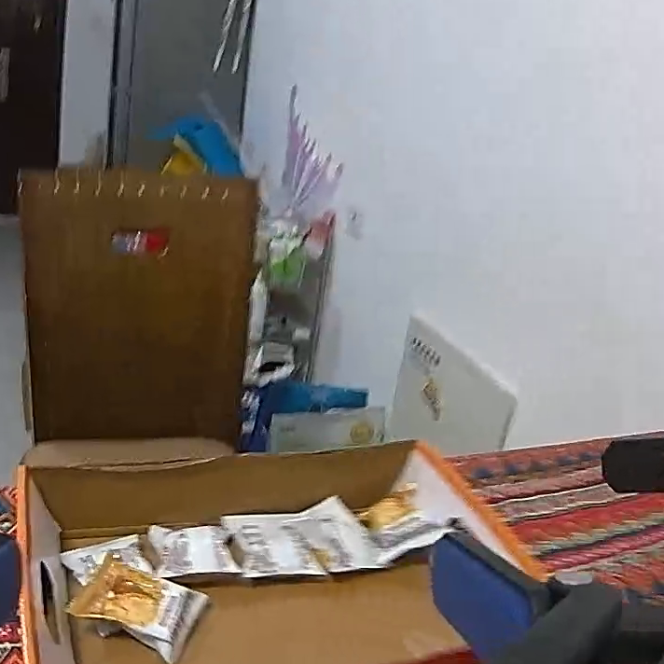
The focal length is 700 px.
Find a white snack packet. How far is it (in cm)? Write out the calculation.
Position in the image: (185, 550)
Endpoints: (154, 552), (230, 552)
Size in the image = 230 - 154 = 76 px
Real size ~ 5.5 cm
Depth = focal length * real size / size in the image = 700 * 5.5 / 76 = 50.7 cm
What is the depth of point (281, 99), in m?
2.35
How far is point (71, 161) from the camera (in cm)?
433.0
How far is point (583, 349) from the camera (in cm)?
103.0
